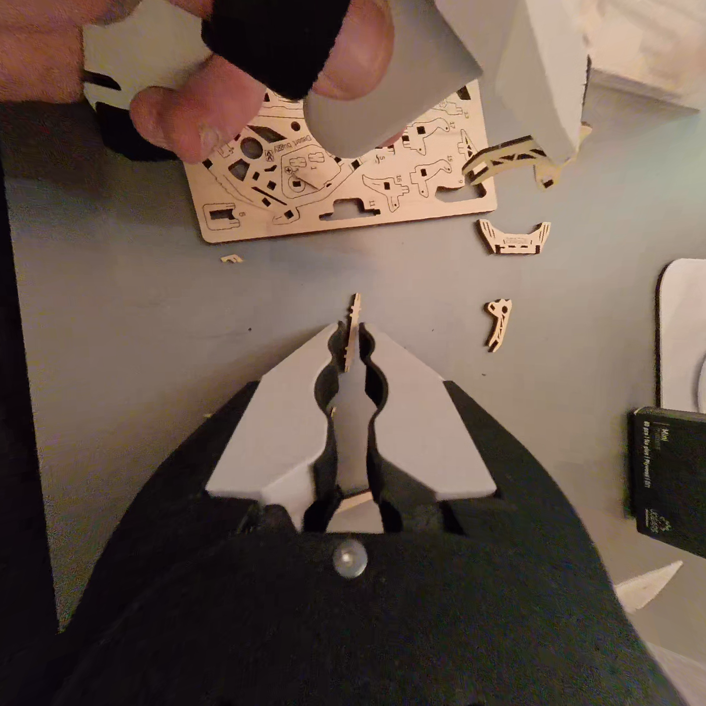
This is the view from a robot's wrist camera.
| the grey table at pixel (153, 306) distance from lens (centimetres) | 13.0 |
| the laser-cut wooden sheet at pixel (344, 206) camera distance (centimetres) | 15.6 |
| the grey table at pixel (153, 306) distance from the spot at pixel (82, 43) (centimetres) | 8.3 |
| 3D dist the spot at pixel (316, 455) to the laser-cut wooden sheet at pixel (344, 206) (centimetres) | 13.2 |
| the spot at pixel (692, 171) distance from viewpoint (centimetres) | 25.0 |
| the spot at pixel (82, 43) distance from lens (centimetres) | 8.9 |
